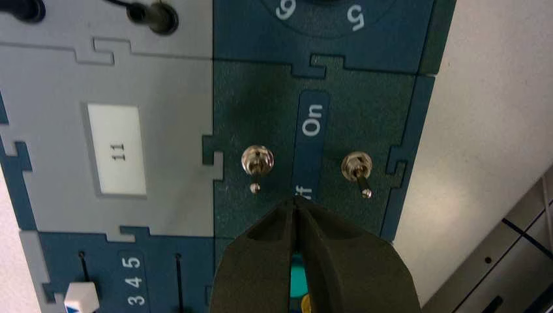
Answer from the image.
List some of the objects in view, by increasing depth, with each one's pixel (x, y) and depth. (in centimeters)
blue gray control panel: [140, 141], 14.7 cm
metal toggle switch: [257, 161], 15.0 cm
metal toggle switch: [357, 166], 15.0 cm

